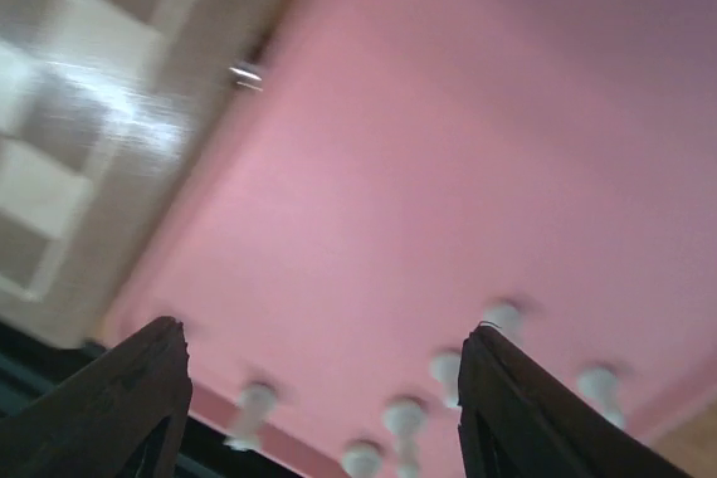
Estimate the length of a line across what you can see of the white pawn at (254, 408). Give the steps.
Real span: about 3.0 cm
Endpoints: (239, 451), (263, 385)
Apparent span = sqrt((263 - 239)^2 + (451 - 385)^2) = 70 px
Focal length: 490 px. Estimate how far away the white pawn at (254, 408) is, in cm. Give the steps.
Distance from the camera = focal length * real span / apparent span = 490 * 3.0 / 70 = 21.0 cm
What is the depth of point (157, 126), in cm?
16.7
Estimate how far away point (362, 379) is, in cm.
22.8
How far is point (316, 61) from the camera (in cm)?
17.4
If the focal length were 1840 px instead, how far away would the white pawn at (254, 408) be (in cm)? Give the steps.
Distance from the camera = focal length * real span / apparent span = 1840 * 3.0 / 70 = 78.9 cm
